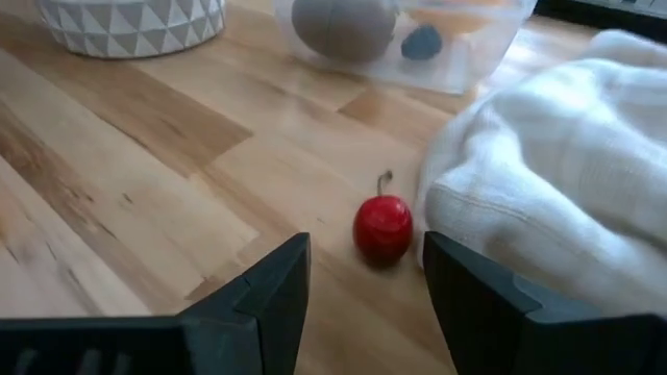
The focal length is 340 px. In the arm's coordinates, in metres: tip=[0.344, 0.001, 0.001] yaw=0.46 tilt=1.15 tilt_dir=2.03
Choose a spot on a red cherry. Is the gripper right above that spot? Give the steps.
Red cherry: at (383, 229)
Going straight down, the gripper lands at: (371, 256)
Offset right in the picture: about 0.004 m
Offset up in the picture: about 0.006 m
Picture right, in the arm's axes = (cos(yaw), sin(yaw)) = (cos(0.46), sin(0.46)) = (0.896, 0.444)
Picture up, in the arm's axes = (-sin(yaw), cos(yaw)) = (-0.444, 0.896)
Move = offset right * picture right + offset up * picture up = 0.004 * (0.896, 0.444) + 0.006 * (-0.444, 0.896) = (0.001, 0.007) m
Goal = tip + move = (0.344, 0.001) + (0.001, 0.007) = (0.345, 0.008) m
Distance to move = sqrt(0.001^2 + 0.007^2) = 0.007 m
Lined up (within 0.02 m)? 0.007 < 0.02, so yes
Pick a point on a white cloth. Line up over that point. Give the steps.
White cloth: at (551, 198)
Going straight down, the gripper lands at: (371, 256)
Offset right in the picture: about 0.051 m
Offset up in the picture: about 0.002 m
Picture right, in the arm's axes = (cos(yaw), sin(yaw)) = (cos(0.46), sin(0.46)) = (0.896, 0.444)
Picture up, in the arm's axes = (-sin(yaw), cos(yaw)) = (-0.444, 0.896)
Move = offset right * picture right + offset up * picture up = 0.051 * (0.896, 0.444) + 0.002 * (-0.444, 0.896) = (0.045, 0.024) m
Goal = tip + move = (0.344, 0.001) + (0.045, 0.024) = (0.389, 0.025) m
Distance to move = sqrt(0.045^2 + 0.024^2) = 0.051 m
Lined up before moving (within 0.02 m)? 0.051 >= 0.02, so no
